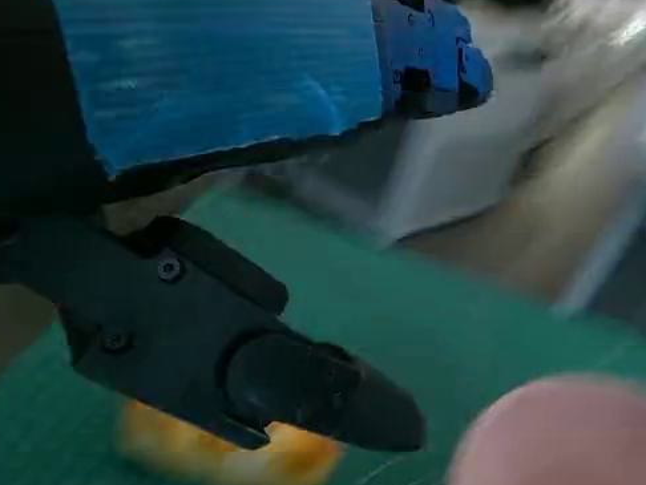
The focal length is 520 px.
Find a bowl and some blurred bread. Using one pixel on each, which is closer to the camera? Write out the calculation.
Bowl: at (632, 463), depth ≈ 26.3 cm
Blurred bread: at (226, 463), depth ≈ 23.6 cm
Comparison: 23.6 < 26.3
Closer to the camera: blurred bread
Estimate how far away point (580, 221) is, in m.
2.261
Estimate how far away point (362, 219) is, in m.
1.586
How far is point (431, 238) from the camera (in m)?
1.780
